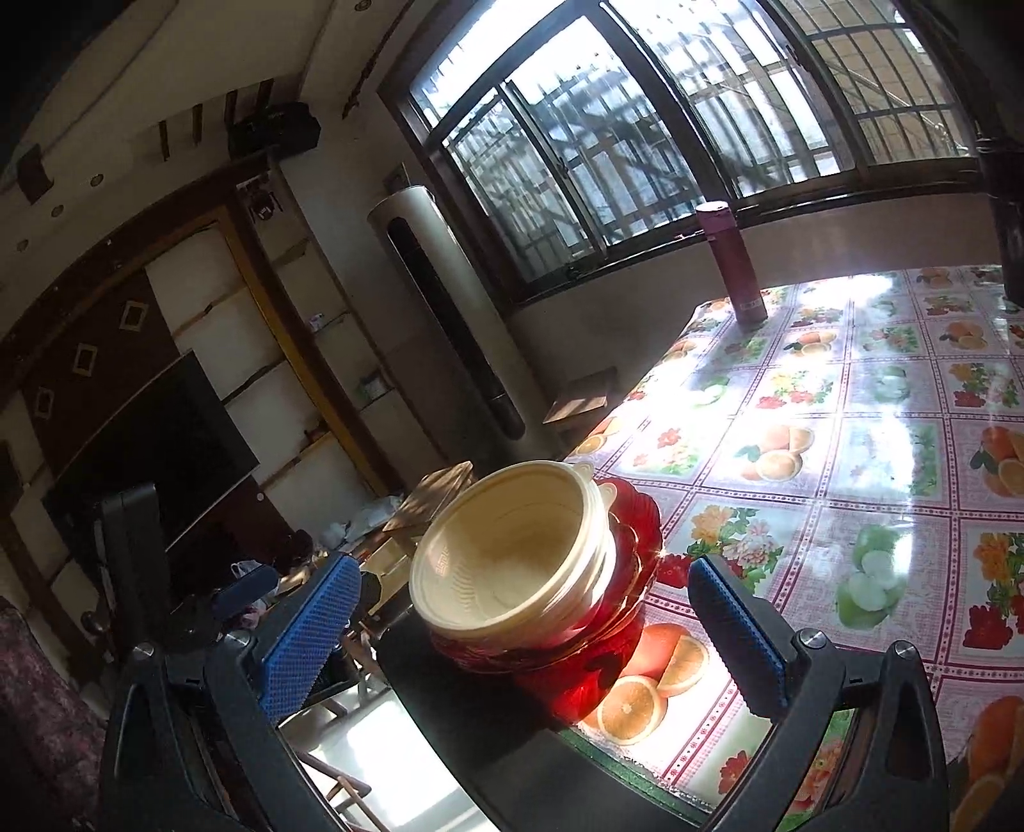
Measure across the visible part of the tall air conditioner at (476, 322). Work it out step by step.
Actual size: about 29.8 cm
Opposite edges: (447, 340), (497, 311)
Size in pixels = sqrt((497 - 447)^2 + (340 - 311)^2) = 58 px
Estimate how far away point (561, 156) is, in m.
1.453
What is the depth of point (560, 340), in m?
1.992
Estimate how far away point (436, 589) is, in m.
0.262
